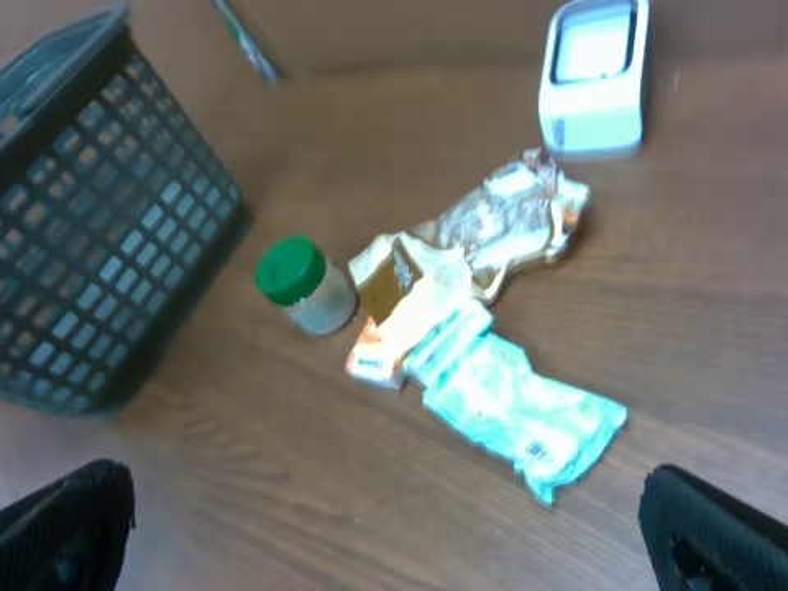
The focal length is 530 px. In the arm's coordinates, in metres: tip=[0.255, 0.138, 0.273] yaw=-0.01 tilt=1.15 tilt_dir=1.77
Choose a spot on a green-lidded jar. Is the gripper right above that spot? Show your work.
Green-lidded jar: pixel (301, 281)
Going straight down, the gripper lands: below the picture
Offset right in the picture ≈ -0.185 m
Offset up in the picture ≈ 0.269 m
Picture right, in the arm's axes = (cos(yaw), sin(yaw)) = (cos(-0.01), sin(-0.01)) = (1.000, -0.010)
Picture up, in the arm's axes = (-sin(yaw), cos(yaw)) = (0.010, 1.000)
Move = offset right × picture right + offset up × picture up = -0.185 × (1.000, -0.010) + 0.269 × (0.010, 1.000) = (-0.182, 0.271) m
Target = tip + move = (0.255, 0.138) + (-0.182, 0.271) = (0.073, 0.409) m
Distance to move = √((-0.182)² + 0.271²) = 0.326 m
Lined up (within 0.02 m)? 0.326 ≥ 0.02, so no
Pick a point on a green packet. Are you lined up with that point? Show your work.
Green packet: pixel (537, 421)
Going straight down, the gripper lands: below the picture
Offset right in the picture ≈ -0.010 m
Offset up in the picture ≈ 0.124 m
Picture right, in the arm's axes = (cos(yaw), sin(yaw)) = (cos(-0.01), sin(-0.01)) = (1.000, -0.010)
Picture up, in the arm's axes = (-sin(yaw), cos(yaw)) = (0.010, 1.000)
Move = offset right × picture right + offset up × picture up = -0.010 × (1.000, -0.010) + 0.124 × (0.010, 1.000) = (-0.009, 0.124) m
Target = tip + move = (0.255, 0.138) + (-0.009, 0.124) = (0.246, 0.262) m
Distance to move = √((-0.009)² + 0.124²) = 0.124 m
Lined up (within 0.02 m)? 0.124 ≥ 0.02, so no
